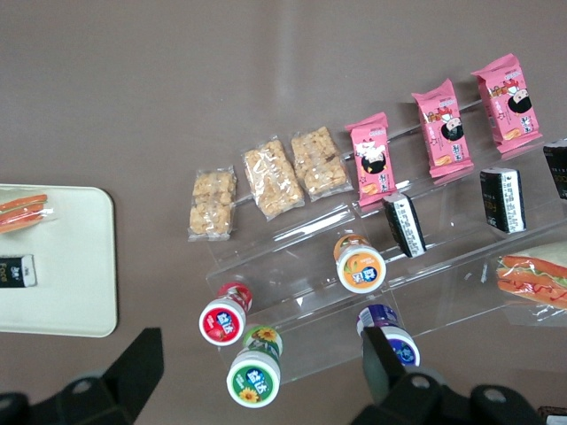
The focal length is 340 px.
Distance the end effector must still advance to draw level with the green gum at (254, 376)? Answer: Roughly 0.180 m ahead of the tips.
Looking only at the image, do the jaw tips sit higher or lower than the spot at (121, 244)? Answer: In the image, the jaw tips appear lower than the spot at (121, 244).
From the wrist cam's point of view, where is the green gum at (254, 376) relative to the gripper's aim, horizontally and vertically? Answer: Needs 0.025 m to the left and 0.140 m down to point at the green gum at (254, 376).
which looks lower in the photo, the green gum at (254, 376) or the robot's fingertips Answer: In the photo, the green gum at (254, 376) appears lower than the robot's fingertips.
